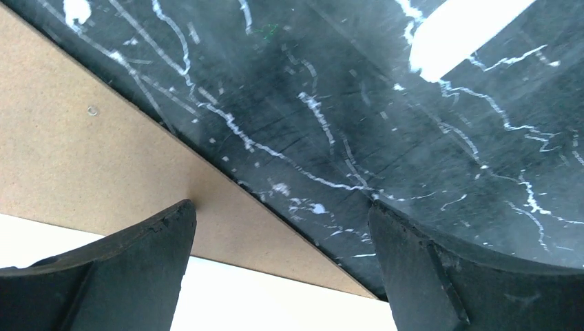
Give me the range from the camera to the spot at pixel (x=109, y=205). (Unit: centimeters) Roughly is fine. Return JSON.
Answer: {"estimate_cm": 15}
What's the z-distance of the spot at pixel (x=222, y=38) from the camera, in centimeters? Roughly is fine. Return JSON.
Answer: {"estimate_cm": 11}
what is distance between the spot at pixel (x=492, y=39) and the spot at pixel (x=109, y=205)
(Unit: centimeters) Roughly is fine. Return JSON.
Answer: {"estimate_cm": 19}
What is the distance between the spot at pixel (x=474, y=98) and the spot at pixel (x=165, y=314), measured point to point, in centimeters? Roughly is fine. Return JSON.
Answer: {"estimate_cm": 15}
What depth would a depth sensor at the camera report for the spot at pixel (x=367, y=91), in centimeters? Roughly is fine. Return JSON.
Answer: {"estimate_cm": 12}
